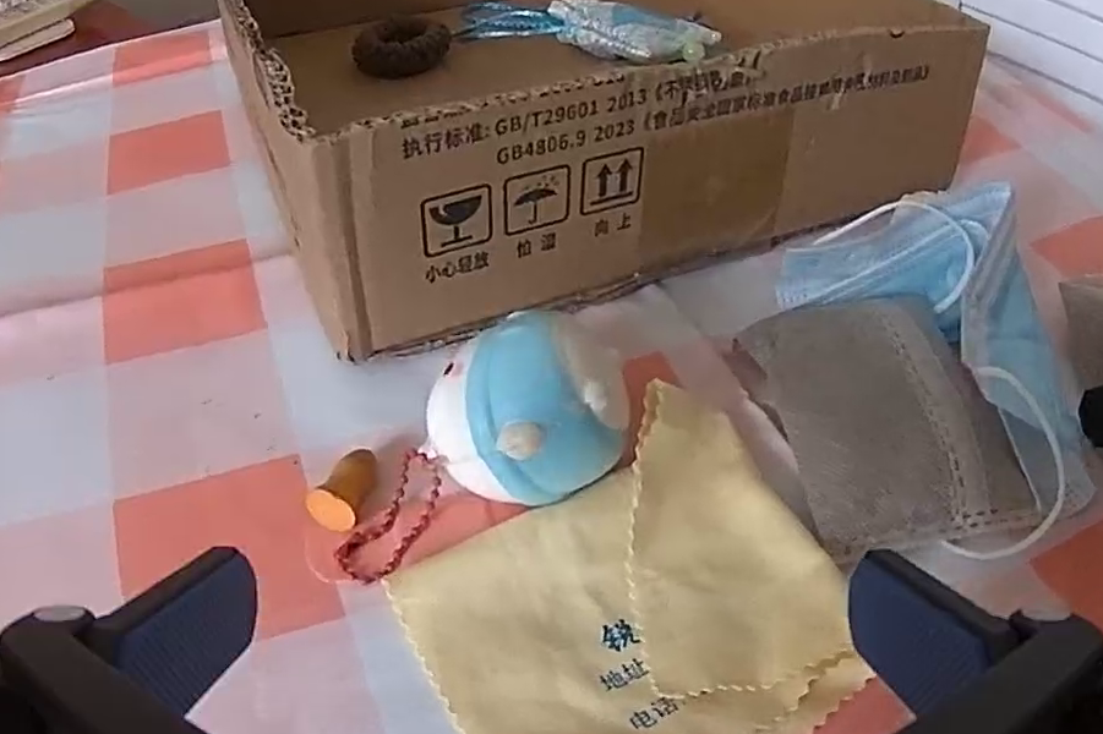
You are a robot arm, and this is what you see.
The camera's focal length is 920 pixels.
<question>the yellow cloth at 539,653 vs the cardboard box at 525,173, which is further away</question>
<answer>the cardboard box</answer>
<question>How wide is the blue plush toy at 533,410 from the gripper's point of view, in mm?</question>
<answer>45 millimetres</answer>
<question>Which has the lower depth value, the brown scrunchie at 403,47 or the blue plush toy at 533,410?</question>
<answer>the blue plush toy</answer>
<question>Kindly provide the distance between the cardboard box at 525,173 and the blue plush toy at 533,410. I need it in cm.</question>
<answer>7.6 centimetres</answer>
